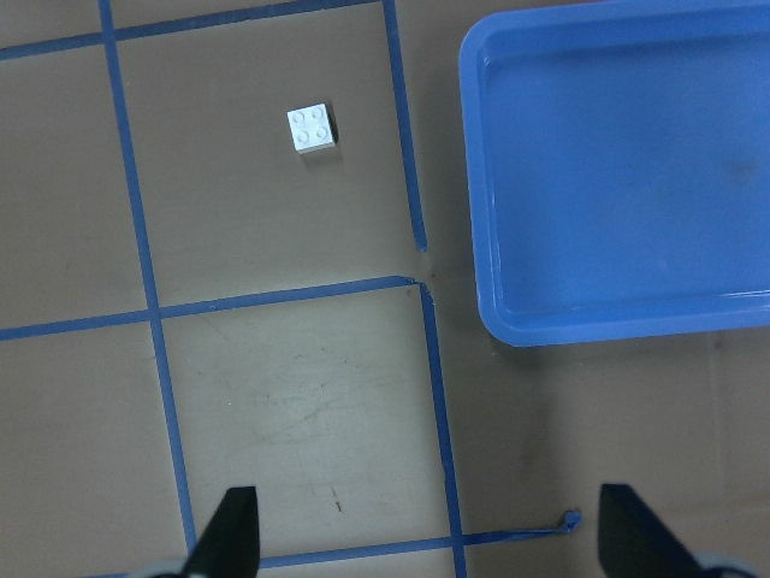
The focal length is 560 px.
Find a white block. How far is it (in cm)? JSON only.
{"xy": [308, 123], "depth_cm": 47.2}
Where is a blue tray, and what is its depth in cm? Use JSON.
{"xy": [616, 117], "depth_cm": 47.1}
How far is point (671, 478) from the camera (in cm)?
49.4
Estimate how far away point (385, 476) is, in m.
0.501
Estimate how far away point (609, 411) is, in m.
0.491
